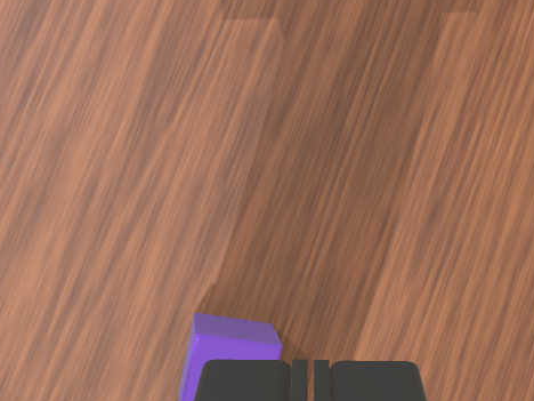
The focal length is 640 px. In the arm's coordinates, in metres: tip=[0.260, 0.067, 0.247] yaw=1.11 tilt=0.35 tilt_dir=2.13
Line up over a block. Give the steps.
Block: pixel (224, 345)
Where the gripper would land: (223, 222)
Gap right in the image ≈ -0.001 m
Gap up in the image ≈ -0.052 m
Image right, in the arm's axes = (cos(yaw), sin(yaw)) = (cos(1.11), sin(1.11)) = (0.445, 0.896)
Image up, in the arm's axes = (-sin(yaw), cos(yaw)) = (-0.896, 0.445)
Move = gap right * image right + gap up * image up = -0.001 * (0.445, 0.896) + (-0.052) * (-0.896, 0.445) = (0.046, -0.024) m
Target = tip + move = (0.260, 0.067) + (0.046, -0.024) = (0.306, 0.043) m
Length of the move = sqrt(0.046^2 + (-0.024)^2) = 0.052 m
Lined up already (within 0.02 m)? 0.052 >= 0.02, so no
